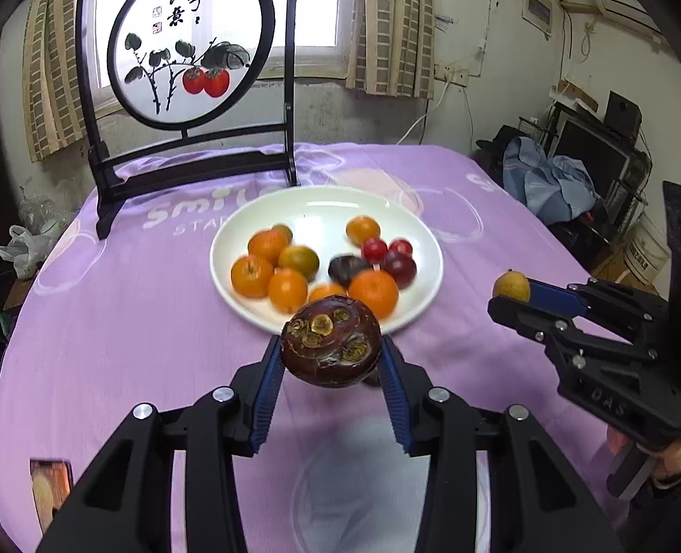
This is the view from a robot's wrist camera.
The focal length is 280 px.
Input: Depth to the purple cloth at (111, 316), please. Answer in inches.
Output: 9.0
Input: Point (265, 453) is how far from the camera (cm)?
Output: 17.0
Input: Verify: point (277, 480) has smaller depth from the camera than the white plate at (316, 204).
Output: Yes
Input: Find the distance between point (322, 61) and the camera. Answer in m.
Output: 0.789
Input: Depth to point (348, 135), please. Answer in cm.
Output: 103.4
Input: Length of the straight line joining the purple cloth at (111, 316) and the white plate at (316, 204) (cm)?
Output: 30.8
